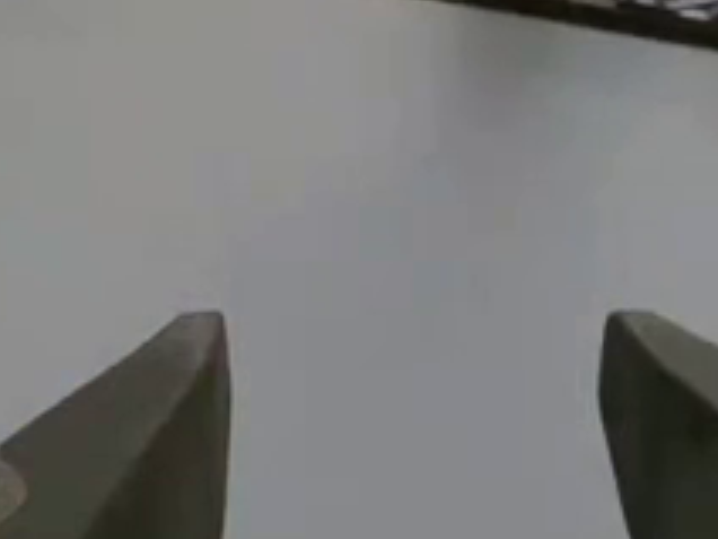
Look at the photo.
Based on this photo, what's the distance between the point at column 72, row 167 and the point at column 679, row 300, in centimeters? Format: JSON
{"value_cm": 23.7}
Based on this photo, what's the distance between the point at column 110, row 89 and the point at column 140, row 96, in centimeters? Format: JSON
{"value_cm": 1.6}
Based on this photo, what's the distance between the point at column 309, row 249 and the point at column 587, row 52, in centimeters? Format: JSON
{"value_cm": 29.8}
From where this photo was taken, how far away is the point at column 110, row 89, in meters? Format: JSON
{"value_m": 0.502}
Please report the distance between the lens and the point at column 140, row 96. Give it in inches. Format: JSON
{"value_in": 19.6}
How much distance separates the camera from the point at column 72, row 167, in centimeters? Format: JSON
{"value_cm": 43.1}
